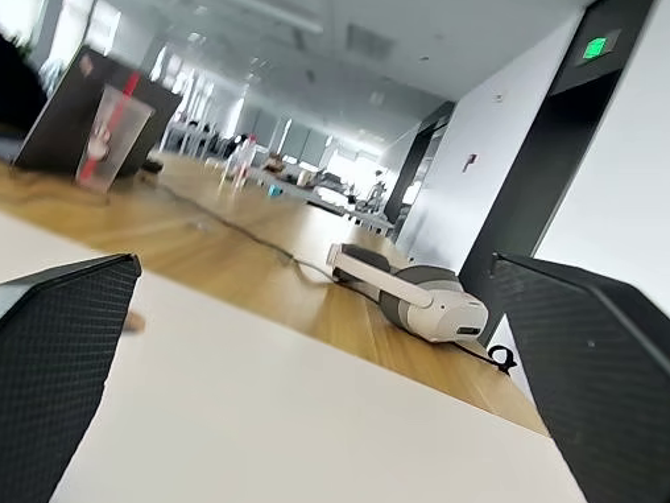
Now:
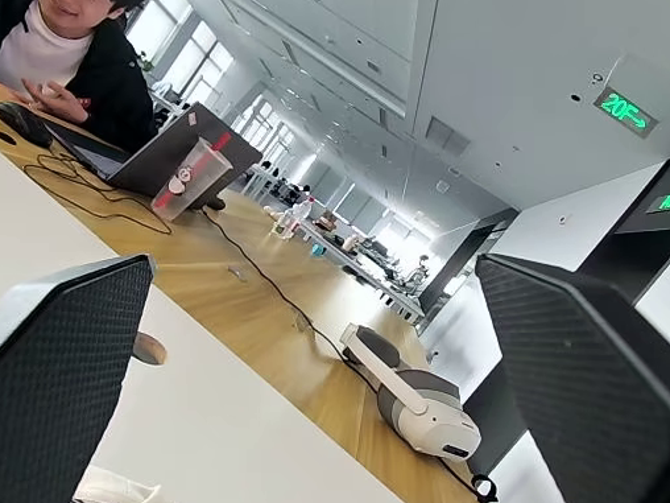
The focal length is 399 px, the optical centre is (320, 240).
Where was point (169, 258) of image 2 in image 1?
[118, 227]
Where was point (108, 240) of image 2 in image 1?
[42, 224]
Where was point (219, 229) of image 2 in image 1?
[164, 189]
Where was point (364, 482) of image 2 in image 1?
[395, 382]
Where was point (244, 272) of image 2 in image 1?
[206, 225]
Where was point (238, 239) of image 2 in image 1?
[188, 195]
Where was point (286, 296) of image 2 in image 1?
[258, 237]
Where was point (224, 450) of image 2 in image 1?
[245, 395]
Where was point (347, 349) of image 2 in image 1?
[337, 269]
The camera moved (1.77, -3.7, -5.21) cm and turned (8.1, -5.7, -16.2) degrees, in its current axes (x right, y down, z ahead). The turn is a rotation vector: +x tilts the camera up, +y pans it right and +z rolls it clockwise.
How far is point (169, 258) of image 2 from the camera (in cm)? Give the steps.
Match in image 1: (118, 227)
Lens distortion: small
Without the rotation = (118, 227) rotated by (-8.1, 5.7, 16.2) degrees = (169, 234)
Parallax in y = 234 - 258 = -24 px
Pixels from centre = 234 - 240 = -6 px
Depth = (focal length * move down - pixels from centre * move ahead) / parallax = (399 * (-3.7) - (-6) * (-5.21)) / (-24) = (-1476.3 - 31.26) / (-24) = -1507.56 / (-24) = 62.8 cm
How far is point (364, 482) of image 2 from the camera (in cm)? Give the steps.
Match in image 1: (395, 382)
Lens distortion: small
Without the rotation = (395, 382) rotated by (-8.1, 5.7, 16.2) degrees = (388, 475)
Parallax in x = 388 - 364 = 24 px
Pixels from centre = 388 - 320 = 68 px
Depth = (focal length * move right - pixels from centre * move ahead) / parallax = (399 * 1.77 - 68 * (-5.21)) / 24 = (706.23 - (-354.28)) / 24 = 1060.51 / 24 = 44.2 cm
